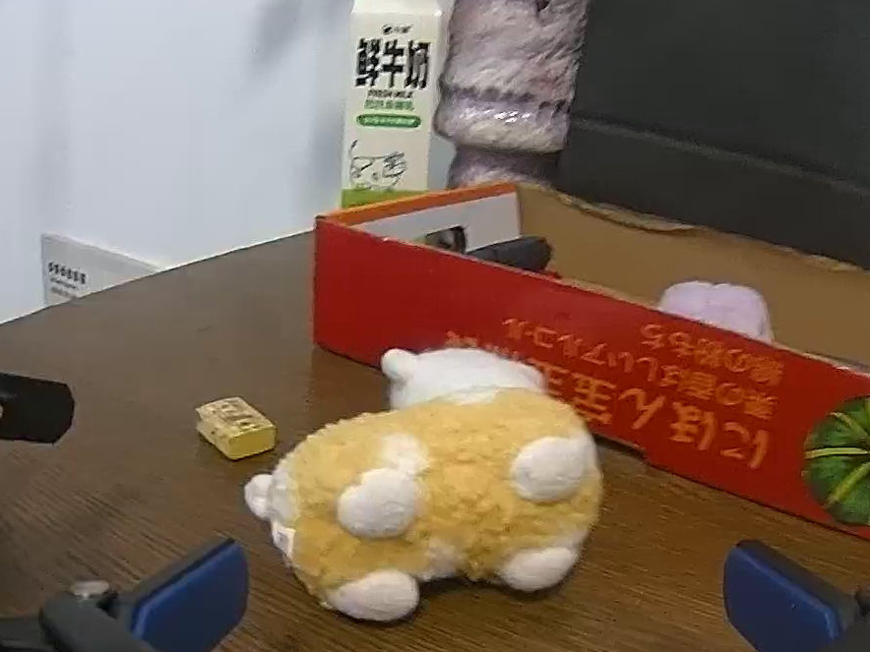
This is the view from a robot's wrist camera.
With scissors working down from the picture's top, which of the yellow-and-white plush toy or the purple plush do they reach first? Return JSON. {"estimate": "the purple plush"}
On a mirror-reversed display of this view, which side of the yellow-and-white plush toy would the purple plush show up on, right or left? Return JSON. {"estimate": "left"}
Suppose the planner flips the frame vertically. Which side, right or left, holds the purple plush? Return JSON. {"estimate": "right"}
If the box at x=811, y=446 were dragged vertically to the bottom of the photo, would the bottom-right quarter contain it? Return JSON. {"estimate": "yes"}
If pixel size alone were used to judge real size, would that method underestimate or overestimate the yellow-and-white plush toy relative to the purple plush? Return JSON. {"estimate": "overestimate"}
